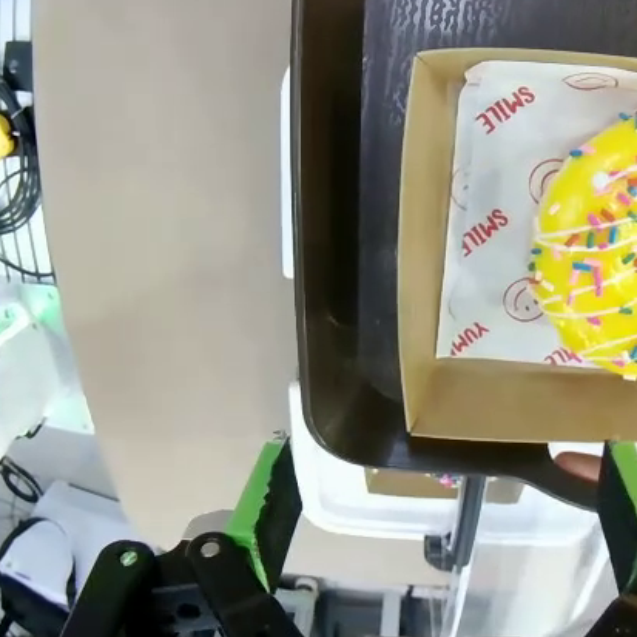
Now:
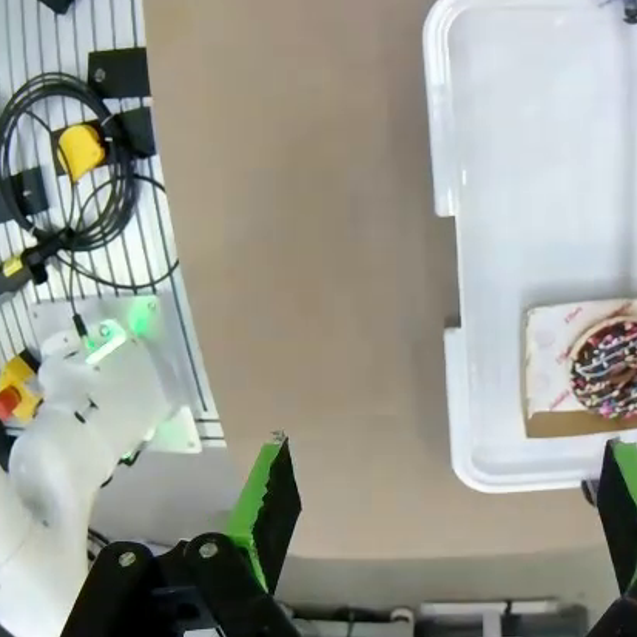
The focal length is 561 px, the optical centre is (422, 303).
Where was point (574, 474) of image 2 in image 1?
[418, 527]
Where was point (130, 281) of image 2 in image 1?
[34, 268]
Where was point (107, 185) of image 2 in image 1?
[16, 175]
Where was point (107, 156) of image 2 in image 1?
[15, 149]
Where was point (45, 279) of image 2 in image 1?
out of view
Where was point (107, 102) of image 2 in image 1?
[18, 95]
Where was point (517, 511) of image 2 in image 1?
[367, 546]
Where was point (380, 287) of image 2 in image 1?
[234, 331]
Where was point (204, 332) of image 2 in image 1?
[78, 345]
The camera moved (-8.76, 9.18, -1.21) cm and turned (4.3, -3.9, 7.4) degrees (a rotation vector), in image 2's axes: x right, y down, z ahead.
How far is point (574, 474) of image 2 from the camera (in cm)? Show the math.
In image 1: (418, 527)
Lens distortion: too large to triangulate
Depth ≈ 52.6 cm
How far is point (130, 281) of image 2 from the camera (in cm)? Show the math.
In image 1: (34, 268)
Lens distortion: too large to triangulate
Depth ≈ 65.0 cm
